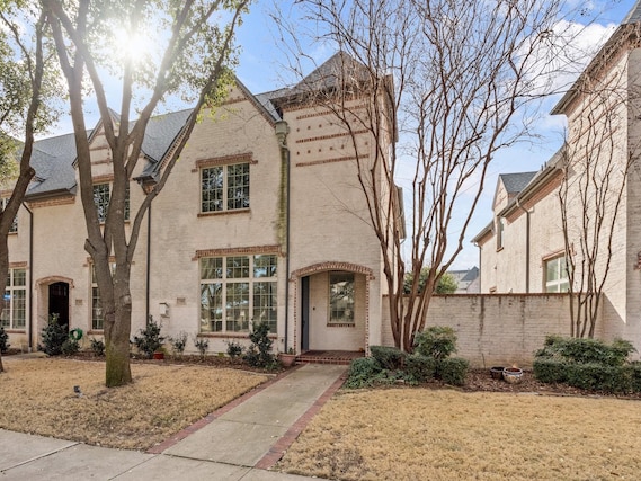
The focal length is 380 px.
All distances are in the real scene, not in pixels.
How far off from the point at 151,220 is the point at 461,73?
10.4 metres

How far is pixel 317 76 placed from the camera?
11.8 m

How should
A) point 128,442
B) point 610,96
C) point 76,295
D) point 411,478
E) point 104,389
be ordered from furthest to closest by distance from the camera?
point 76,295 → point 610,96 → point 104,389 → point 128,442 → point 411,478

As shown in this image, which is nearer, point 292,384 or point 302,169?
point 292,384

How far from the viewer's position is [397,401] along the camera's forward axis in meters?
7.03

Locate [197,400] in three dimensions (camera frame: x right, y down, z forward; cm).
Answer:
(-238, 309, 722)

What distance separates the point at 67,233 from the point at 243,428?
12.1m

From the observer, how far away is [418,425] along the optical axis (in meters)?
5.82

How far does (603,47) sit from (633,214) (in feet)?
13.7

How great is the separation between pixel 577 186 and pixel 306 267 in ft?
27.2

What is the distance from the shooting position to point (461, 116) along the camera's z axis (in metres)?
9.36

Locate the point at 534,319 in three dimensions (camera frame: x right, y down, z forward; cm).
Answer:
(556, 205, 1010)

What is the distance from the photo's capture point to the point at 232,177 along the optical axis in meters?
12.3

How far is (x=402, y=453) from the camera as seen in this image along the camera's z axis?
4872mm

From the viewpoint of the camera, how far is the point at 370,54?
9.19 metres

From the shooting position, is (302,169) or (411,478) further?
(302,169)

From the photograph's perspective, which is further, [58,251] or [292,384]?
[58,251]

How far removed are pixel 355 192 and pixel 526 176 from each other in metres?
13.4

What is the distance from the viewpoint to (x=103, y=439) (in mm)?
5572

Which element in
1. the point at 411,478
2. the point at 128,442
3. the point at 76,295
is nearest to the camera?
the point at 411,478

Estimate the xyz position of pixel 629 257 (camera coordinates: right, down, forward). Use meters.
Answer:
(7.38, 0.40, 9.39)

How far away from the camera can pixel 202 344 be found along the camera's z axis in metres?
11.9

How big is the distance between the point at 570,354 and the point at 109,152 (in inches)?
600
